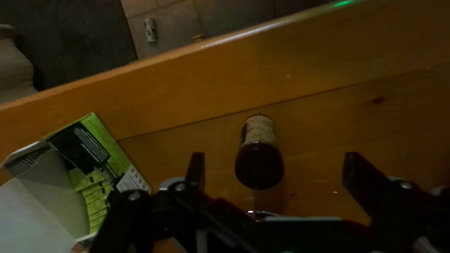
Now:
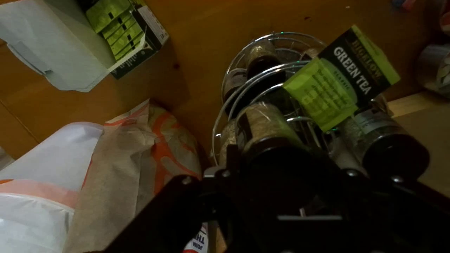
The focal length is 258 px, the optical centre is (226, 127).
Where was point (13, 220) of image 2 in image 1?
out of view
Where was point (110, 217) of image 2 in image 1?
out of view
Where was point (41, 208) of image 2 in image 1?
out of view
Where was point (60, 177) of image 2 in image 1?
out of view
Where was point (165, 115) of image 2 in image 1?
out of view
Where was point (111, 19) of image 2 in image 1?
[92, 182]
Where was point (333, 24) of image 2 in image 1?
[320, 204]
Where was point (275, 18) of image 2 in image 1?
[260, 190]
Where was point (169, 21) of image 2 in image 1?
[154, 177]
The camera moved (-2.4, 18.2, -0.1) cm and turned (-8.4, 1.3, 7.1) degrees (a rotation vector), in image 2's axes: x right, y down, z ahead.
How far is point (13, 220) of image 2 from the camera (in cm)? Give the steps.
Same point in image 1: out of view, so can't triangulate
Depth ≈ 27.5 cm
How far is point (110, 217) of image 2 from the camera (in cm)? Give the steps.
Same point in image 1: out of view, so can't triangulate
Depth ≈ 23.2 cm
